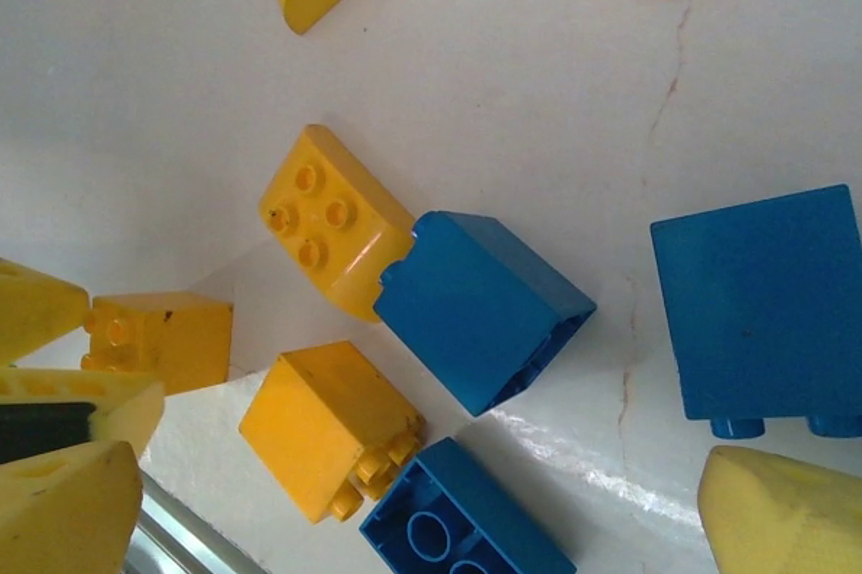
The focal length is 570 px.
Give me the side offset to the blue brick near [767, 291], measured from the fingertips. 6 cm right
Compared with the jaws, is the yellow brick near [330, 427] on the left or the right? Left
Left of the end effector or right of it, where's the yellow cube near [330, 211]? Left
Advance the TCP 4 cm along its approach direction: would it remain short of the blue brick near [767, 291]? No
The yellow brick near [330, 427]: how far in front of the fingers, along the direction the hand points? 5 cm
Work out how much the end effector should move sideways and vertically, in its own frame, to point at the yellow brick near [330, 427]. 2 cm left; 4 cm down
